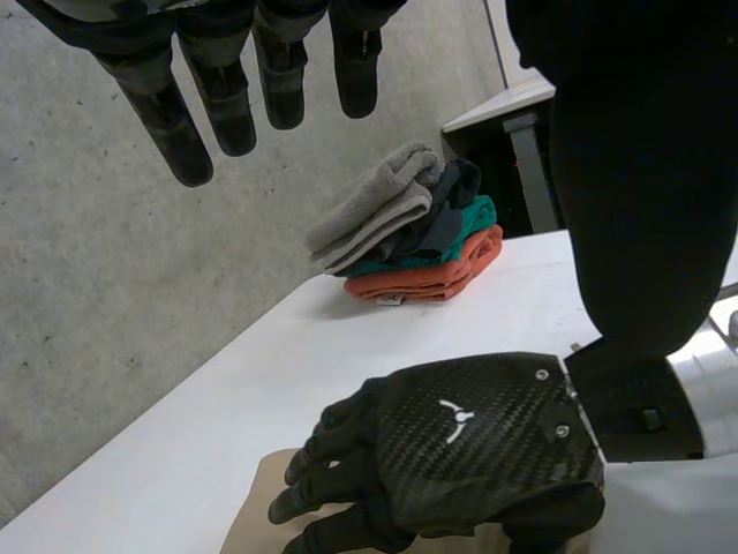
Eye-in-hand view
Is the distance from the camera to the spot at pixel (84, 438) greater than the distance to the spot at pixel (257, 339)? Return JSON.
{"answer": false}
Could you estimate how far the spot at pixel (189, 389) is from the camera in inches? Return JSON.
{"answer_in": 27.6}
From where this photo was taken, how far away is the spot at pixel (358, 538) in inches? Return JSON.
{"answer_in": 8.4}
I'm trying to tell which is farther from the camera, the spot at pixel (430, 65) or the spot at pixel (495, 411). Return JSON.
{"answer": "spot at pixel (430, 65)"}
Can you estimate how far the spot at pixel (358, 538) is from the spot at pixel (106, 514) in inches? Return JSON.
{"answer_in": 15.7}
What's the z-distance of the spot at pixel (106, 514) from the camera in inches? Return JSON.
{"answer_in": 18.7}
